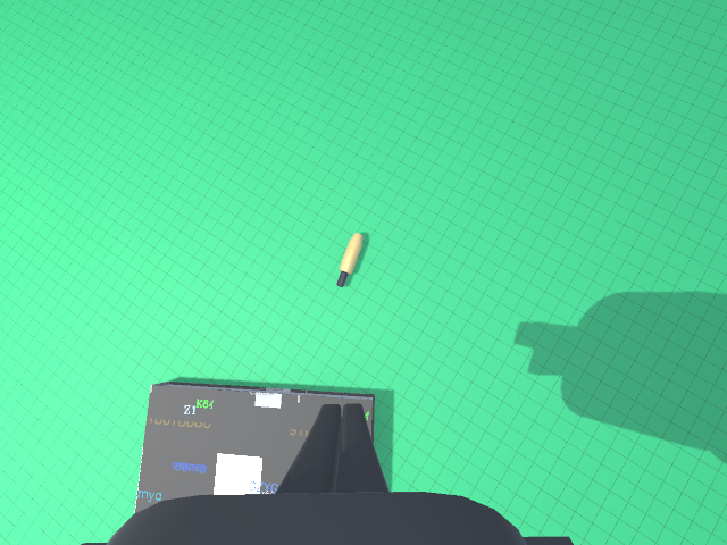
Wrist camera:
**What's the camera's distance to the surface at 351,114? Report lengths in mm. No need to be exact. Number only.**
271

**Tell me how far into the scene the plug at pixel 350,258 sits, measured from the camera. Report lengths in mm. No need to be exact. Number only.**
243

**Estimate the distance from the camera to the surface at 361,74. Report lengths in mm. No need to be exact. Number only.**
276

